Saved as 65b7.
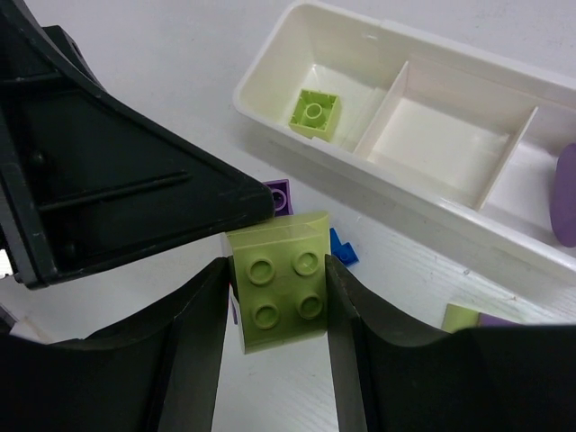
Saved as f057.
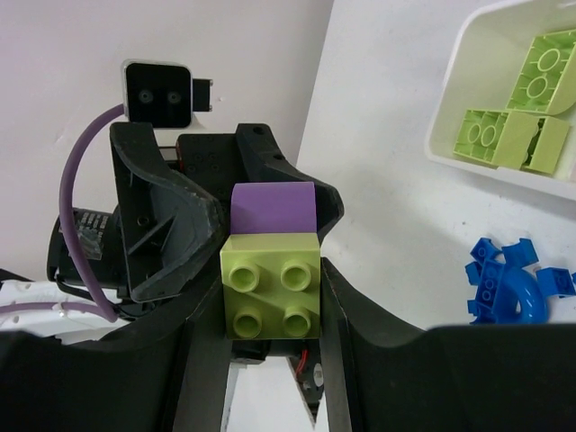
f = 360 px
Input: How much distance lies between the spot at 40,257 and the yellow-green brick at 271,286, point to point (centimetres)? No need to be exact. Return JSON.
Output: {"answer_cm": 73}
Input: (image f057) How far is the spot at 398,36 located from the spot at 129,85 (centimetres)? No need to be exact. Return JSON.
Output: {"answer_cm": 32}
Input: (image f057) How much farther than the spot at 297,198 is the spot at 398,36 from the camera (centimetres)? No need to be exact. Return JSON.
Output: {"answer_cm": 28}
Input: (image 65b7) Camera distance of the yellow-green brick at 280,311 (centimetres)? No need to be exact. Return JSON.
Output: {"answer_cm": 12}
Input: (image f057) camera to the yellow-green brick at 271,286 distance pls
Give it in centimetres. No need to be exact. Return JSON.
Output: {"answer_cm": 12}
